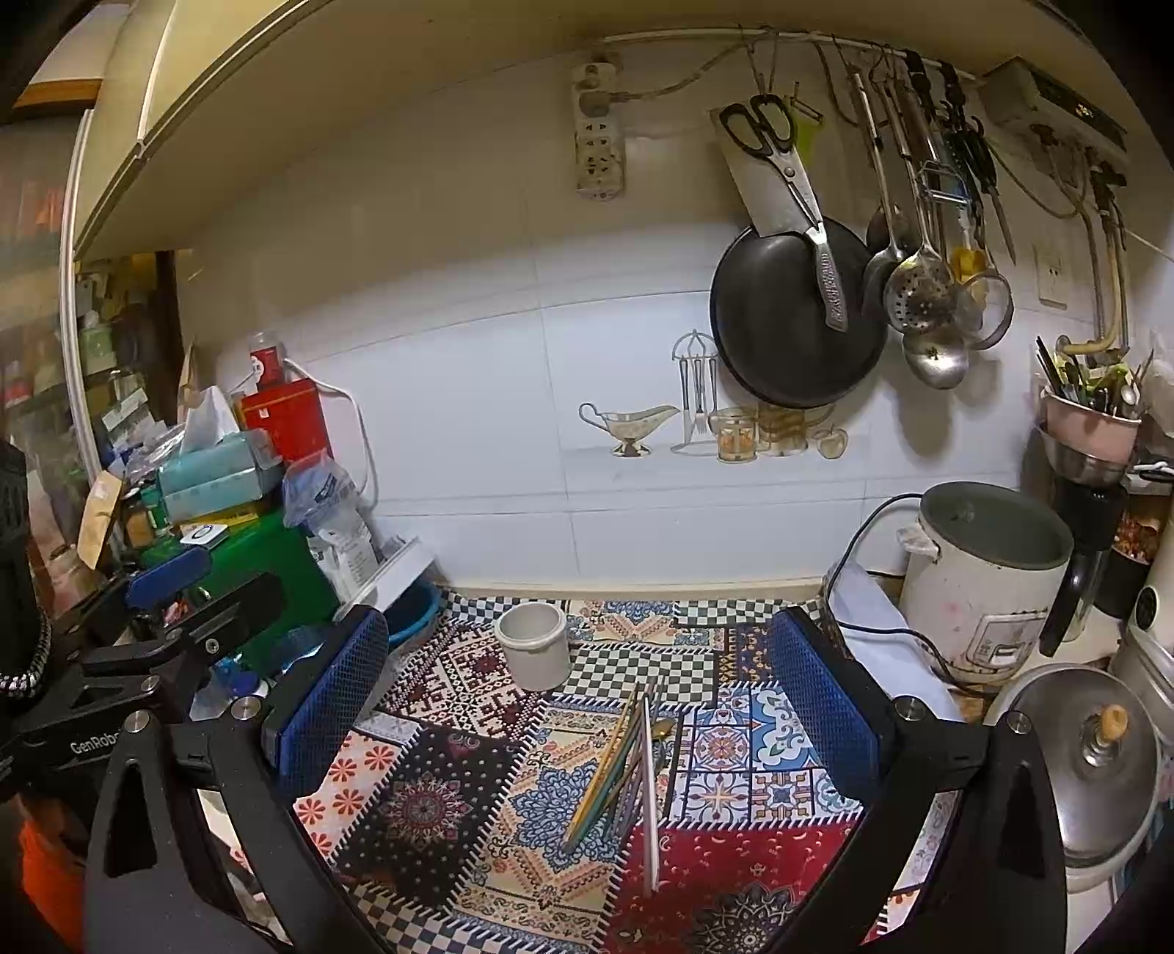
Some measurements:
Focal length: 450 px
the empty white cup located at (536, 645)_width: 85mm
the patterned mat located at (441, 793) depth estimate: 401mm
